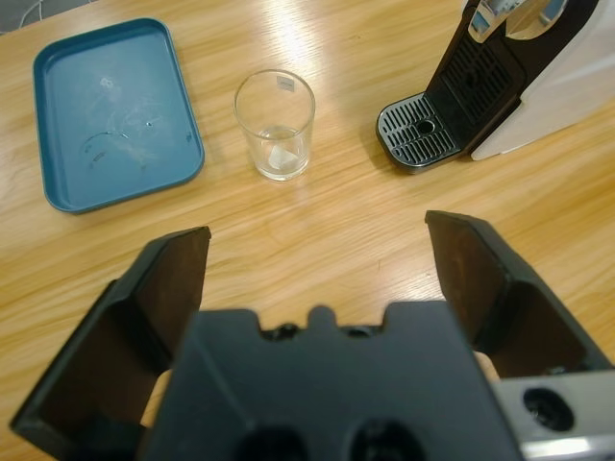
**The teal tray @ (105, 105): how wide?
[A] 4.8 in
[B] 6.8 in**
[B] 6.8 in

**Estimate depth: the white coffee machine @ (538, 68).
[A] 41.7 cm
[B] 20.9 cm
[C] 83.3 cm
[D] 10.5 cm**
[B] 20.9 cm

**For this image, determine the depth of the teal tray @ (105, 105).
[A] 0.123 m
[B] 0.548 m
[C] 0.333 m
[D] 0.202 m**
[C] 0.333 m

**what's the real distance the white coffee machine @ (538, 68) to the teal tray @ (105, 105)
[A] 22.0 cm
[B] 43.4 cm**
[B] 43.4 cm

